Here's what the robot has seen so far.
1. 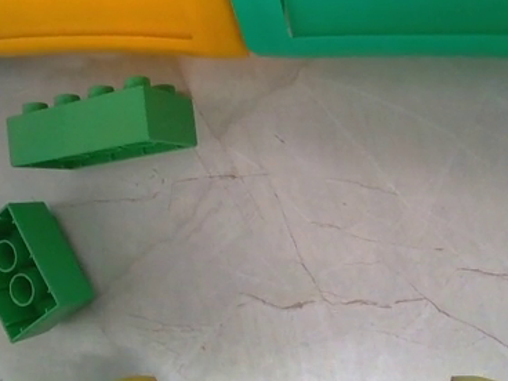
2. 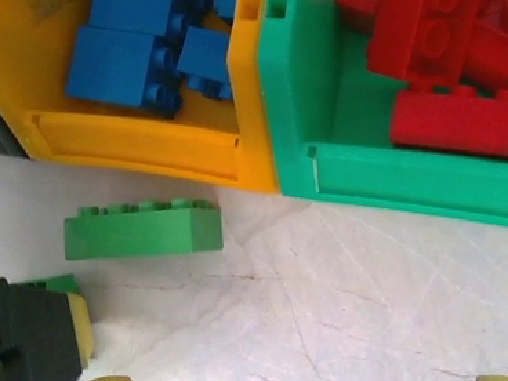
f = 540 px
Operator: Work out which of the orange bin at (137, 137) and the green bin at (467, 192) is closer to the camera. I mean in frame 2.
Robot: The green bin
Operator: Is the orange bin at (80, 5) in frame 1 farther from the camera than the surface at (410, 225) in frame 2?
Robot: Nope
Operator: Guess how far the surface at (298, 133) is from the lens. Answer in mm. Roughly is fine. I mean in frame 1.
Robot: 197 millimetres
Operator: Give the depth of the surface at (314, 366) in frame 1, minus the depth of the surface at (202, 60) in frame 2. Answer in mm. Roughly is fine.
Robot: -31 millimetres
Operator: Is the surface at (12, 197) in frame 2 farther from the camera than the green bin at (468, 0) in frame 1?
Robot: Yep
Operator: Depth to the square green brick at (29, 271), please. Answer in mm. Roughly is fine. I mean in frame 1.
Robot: 226 millimetres
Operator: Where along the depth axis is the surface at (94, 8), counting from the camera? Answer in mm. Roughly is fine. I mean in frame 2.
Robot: 245 millimetres
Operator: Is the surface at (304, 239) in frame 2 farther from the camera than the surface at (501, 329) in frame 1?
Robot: Yep
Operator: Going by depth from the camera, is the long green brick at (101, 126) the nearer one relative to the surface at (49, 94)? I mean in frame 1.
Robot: Yep
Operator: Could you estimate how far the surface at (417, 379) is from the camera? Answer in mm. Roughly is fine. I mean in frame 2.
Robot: 223 millimetres
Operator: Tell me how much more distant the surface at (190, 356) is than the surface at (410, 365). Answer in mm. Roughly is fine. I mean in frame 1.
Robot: 37 millimetres
